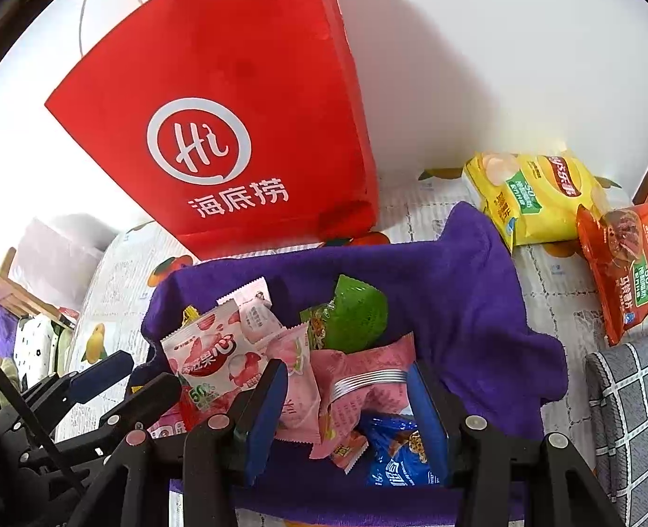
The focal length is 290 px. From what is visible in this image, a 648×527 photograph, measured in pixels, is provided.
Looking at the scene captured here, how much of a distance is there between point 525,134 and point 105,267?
0.676 metres

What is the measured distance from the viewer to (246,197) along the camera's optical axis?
0.781 feet

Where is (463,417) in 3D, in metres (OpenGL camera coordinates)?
(0.041, -0.045, -0.068)

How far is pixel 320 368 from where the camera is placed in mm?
172

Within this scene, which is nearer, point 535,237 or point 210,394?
point 210,394

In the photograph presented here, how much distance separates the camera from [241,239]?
29.7 centimetres

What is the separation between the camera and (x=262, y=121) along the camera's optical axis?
0.173 metres

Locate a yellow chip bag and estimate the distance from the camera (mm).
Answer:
[530, 197], 209 mm

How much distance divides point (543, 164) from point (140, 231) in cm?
58.3

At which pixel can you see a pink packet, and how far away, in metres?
[370,381], 0.152 metres

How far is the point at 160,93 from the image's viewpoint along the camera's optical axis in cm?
14.4

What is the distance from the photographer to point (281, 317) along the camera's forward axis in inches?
10.02

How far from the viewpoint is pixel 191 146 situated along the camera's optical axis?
18.6 cm

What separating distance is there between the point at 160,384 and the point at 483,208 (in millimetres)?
299

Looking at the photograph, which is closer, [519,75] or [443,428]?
[443,428]

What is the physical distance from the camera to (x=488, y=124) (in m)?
0.268

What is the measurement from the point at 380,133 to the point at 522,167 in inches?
6.31

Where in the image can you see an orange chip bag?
[637,264]

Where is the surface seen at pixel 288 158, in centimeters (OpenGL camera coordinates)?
(-2.7, 7.7, -20.2)

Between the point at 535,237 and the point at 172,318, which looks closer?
the point at 535,237
